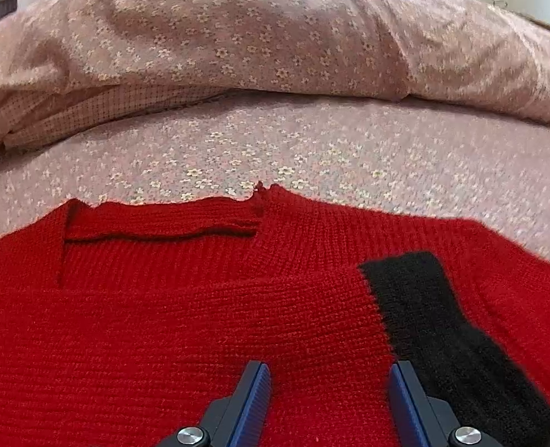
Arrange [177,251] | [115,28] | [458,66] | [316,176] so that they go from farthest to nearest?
[458,66] → [115,28] → [316,176] → [177,251]

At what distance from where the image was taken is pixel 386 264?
14.4 centimetres

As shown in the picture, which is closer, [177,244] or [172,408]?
[172,408]

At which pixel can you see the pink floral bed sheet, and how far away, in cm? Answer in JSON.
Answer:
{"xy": [329, 154], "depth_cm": 27.7}

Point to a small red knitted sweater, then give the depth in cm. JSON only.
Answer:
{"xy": [106, 365], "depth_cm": 12.1}

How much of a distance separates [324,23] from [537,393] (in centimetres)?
36.8

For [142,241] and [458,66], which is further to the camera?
[458,66]

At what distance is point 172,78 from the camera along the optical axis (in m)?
0.323

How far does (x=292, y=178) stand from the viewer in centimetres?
24.8

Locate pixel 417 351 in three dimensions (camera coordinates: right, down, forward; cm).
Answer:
(5.2, 4.7, 11.3)

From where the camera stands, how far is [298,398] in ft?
0.354

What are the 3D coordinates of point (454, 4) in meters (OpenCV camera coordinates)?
(0.252, -0.358, 0.401)

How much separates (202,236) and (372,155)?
159 mm

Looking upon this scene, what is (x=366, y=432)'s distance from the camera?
9.1 centimetres

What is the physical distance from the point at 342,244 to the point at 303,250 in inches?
0.82

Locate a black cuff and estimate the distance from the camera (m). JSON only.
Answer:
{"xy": [435, 332], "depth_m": 0.117}

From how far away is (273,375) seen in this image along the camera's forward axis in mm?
116

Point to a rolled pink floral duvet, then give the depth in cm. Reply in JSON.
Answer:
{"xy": [246, 42], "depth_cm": 32.8}

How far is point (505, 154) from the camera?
0.301m

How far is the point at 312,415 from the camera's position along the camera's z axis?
0.331 ft

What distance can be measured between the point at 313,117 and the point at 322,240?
0.657 ft
